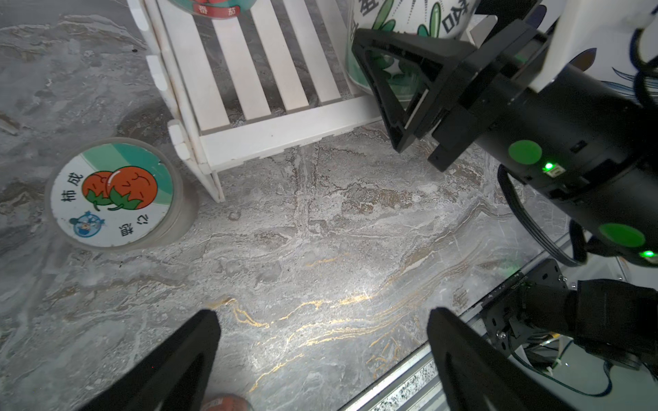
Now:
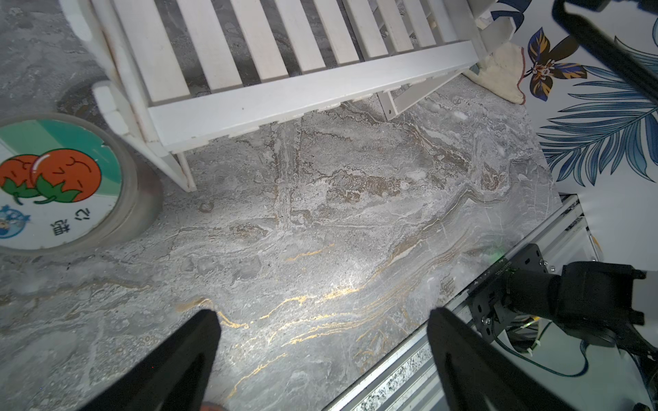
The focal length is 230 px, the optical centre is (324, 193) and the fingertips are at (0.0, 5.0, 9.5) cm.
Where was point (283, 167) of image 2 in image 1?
[302, 181]
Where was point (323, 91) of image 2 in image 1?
[338, 119]
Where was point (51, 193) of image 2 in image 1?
[120, 201]
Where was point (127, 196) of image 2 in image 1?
[176, 205]
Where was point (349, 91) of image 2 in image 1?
[360, 119]
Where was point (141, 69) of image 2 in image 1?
[193, 105]
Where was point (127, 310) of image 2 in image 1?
[166, 305]
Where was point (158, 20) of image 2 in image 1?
[206, 63]
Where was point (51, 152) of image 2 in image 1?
[121, 169]
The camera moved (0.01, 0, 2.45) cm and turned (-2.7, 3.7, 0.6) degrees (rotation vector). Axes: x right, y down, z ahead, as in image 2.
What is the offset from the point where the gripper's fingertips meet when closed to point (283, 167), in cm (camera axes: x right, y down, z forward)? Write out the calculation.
Match in image 1: (302, 181)
Lens distortion: small
With the camera's turn undone = (302, 181) rotated by (2.7, -3.7, -0.6) degrees = (287, 170)
Disparity in x = 287 - 283 = 4 px, too small to triangulate
Depth ≈ 28.3 cm
Right of the camera ≈ -5.0 cm
Down from the camera ≈ -2.9 cm
From the fingertips = (right, down, depth) - fingertips = (-5.0, -2.9, 28.3) - (0.0, 5.0, 9.5) = (-5.0, -7.9, 18.8) cm
Is that point where the fingertips would close? no
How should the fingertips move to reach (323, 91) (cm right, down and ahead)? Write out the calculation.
Match in image 1: (338, 119)
Lens distortion: small, but non-square pixels can throw off triangulation
Depth ≈ 15.9 cm
Right of the camera ≈ 0.0 cm
Down from the camera ≈ -6.5 cm
From the fingertips = (right, down, depth) - fingertips = (0.0, -6.5, 15.9) - (0.0, 5.0, 9.5) = (0.0, -11.5, 6.4) cm
Is that point where the fingertips would close? no
